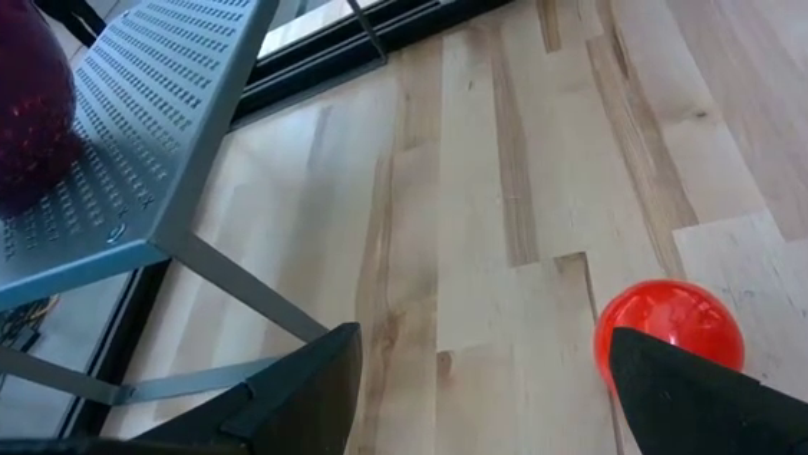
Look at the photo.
[request] Drag the purple bowl seen at (30,144) horizontally toward the nearest side edge of the frame. Which of its sides is at the front, right or left? Format: JSON
[reply] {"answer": "left"}
[request] From the viewpoint of someone looking out from the camera, is the red ball seen at (665,307) on their left or right? Format: JSON
[reply] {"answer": "right"}
